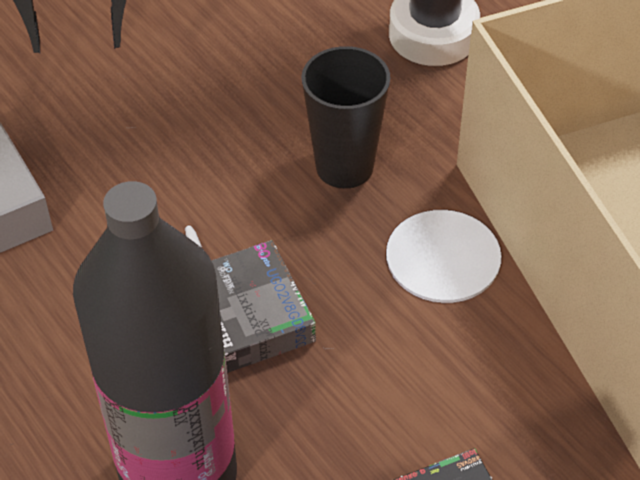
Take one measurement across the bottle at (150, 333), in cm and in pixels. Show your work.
Physical span ≈ 8.5 cm
Opposite edges: (84, 341), (221, 326)
Span in pixels = sqrt((221 - 84)^2 + (341 - 326)^2) = 138 px
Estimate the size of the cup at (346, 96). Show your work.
Physical span ≈ 12.5 cm
Opposite edges: (346, 46), (346, 188)
Span in pixels = 188 - 46 = 142 px
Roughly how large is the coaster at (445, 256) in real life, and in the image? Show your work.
Physical span ≈ 9.5 cm
Opposite edges: (387, 256), (500, 256)
Span in pixels = 500 - 387 = 113 px
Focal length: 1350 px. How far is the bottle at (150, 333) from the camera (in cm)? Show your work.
Depth = focal length * physical span / span in pixels = 1350 * 8.5 / 138 = 83.2 cm
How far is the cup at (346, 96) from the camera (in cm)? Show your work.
Depth = focal length * physical span / span in pixels = 1350 * 12.5 / 142 = 118.8 cm
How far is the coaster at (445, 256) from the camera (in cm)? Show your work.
Depth = focal length * physical span / span in pixels = 1350 * 9.5 / 113 = 113.5 cm
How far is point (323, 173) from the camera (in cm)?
117.3
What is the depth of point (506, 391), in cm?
104.7
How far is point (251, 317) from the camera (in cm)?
106.0
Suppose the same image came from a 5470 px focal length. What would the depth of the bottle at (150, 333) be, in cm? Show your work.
Depth = focal length * physical span / span in pixels = 5470 * 8.5 / 138 = 336.9 cm
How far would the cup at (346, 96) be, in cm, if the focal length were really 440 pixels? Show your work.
Depth = focal length * physical span / span in pixels = 440 * 12.5 / 142 = 38.7 cm
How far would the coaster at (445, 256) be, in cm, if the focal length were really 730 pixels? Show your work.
Depth = focal length * physical span / span in pixels = 730 * 9.5 / 113 = 61.4 cm
